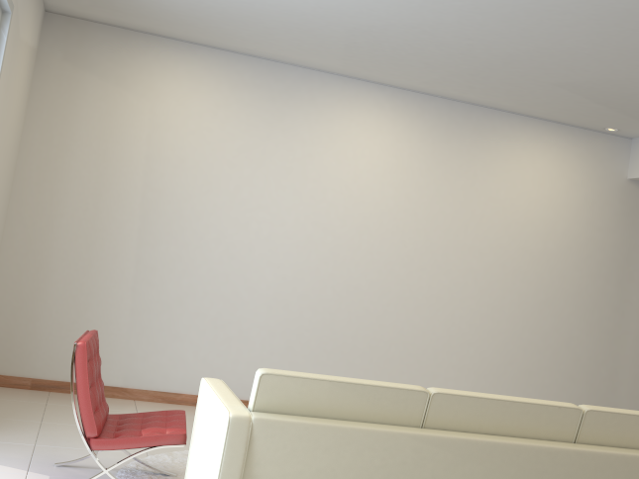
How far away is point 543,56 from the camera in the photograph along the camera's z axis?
647 cm

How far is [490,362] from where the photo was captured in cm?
861

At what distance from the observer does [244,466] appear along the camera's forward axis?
3.69m

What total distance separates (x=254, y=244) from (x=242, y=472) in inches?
174

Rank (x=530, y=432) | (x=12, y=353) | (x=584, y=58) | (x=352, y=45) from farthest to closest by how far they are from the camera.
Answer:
(x=12, y=353)
(x=352, y=45)
(x=584, y=58)
(x=530, y=432)

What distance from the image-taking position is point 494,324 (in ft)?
28.3

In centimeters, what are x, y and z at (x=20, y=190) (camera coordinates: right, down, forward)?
(-252, -42, 753)

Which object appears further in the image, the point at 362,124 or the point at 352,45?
the point at 362,124

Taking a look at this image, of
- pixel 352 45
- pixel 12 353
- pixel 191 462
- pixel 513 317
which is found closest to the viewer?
pixel 191 462

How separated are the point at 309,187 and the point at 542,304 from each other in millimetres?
2660

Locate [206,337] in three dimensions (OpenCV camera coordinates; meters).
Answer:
(-1.00, 0.87, 7.93)

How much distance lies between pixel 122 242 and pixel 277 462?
438 centimetres

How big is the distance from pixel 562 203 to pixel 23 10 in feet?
17.7

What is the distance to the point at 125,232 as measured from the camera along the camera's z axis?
25.4ft

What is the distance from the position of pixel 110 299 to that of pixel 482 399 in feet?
14.9

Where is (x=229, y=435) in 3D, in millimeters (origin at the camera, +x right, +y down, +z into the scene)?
(-366, 802, 3657)

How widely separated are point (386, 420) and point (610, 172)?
19.3 feet

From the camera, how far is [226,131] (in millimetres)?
7951

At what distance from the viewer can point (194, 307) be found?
7897 millimetres

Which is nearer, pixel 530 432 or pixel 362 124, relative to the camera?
pixel 530 432

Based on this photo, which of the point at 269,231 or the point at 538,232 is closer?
the point at 269,231

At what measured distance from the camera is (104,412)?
5.02 meters

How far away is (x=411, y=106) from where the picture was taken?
8378mm
